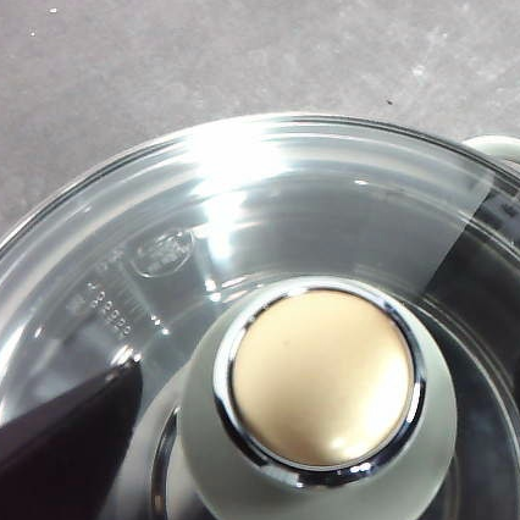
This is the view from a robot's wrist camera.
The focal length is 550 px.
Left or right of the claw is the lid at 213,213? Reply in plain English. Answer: Compared with the jaws, the lid at 213,213 is off to the left.
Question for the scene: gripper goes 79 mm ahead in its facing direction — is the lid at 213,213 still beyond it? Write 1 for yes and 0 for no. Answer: 1
